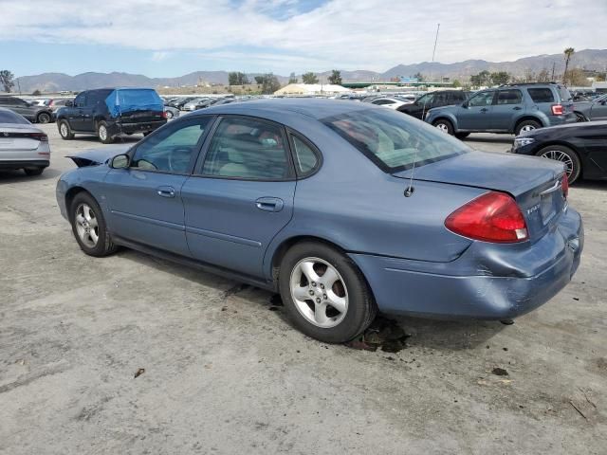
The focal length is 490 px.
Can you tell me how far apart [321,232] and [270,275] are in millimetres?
628

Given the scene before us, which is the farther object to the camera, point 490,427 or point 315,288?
point 315,288

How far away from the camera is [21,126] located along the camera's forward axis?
9430mm

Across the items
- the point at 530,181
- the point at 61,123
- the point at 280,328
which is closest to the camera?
the point at 530,181

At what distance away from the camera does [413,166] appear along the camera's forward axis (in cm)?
308

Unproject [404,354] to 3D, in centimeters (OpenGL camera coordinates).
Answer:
(65, -81, -315)

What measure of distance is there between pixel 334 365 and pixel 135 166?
2.60 m

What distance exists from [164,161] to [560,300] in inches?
134

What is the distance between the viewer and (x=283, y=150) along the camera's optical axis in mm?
3363

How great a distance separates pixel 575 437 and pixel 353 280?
137 centimetres

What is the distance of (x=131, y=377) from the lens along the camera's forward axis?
9.69 feet

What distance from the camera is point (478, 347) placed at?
3.21 meters

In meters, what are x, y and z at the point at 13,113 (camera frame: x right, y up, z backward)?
(-6.03, 2.38, -10.23)

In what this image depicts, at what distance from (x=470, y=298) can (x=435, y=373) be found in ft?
1.82

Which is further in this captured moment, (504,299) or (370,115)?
(370,115)

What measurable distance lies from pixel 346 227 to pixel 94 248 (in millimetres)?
3171

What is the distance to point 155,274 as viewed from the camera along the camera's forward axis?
4.64 metres

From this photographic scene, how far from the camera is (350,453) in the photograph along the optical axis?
228 cm

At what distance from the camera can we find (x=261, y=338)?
3.37 metres

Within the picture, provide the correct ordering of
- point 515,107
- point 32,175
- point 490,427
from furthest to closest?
point 515,107 > point 32,175 > point 490,427

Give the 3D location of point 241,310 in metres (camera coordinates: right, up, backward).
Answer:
(-0.48, -0.65, -3.82)

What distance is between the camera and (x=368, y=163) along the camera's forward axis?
302 centimetres

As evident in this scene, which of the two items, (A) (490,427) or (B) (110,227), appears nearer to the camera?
(A) (490,427)
